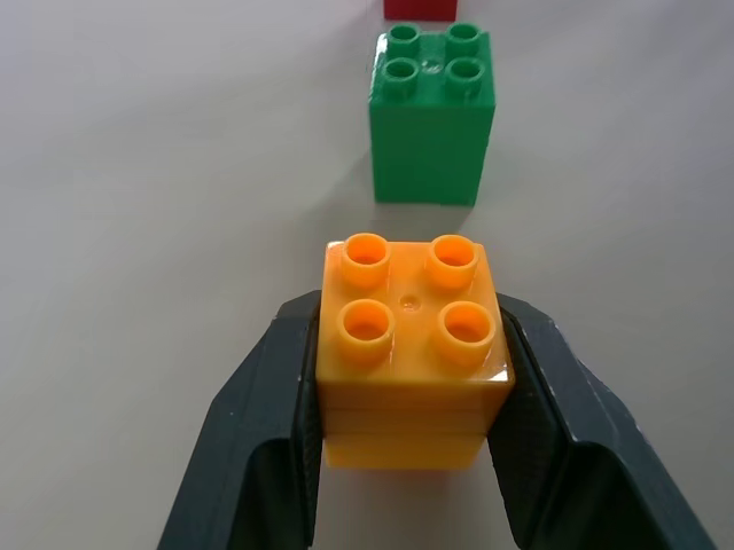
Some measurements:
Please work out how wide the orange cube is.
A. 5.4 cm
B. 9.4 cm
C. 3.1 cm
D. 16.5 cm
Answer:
C
